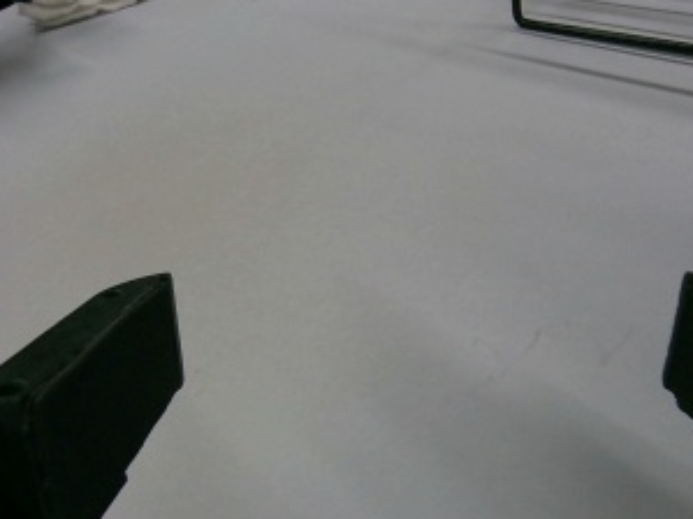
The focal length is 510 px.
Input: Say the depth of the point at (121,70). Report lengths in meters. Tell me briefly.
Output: Around 0.344 m.
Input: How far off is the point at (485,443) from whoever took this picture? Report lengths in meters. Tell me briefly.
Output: It's about 0.128 m away.
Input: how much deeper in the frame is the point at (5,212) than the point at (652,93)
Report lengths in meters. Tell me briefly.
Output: I'd say 0.075 m.
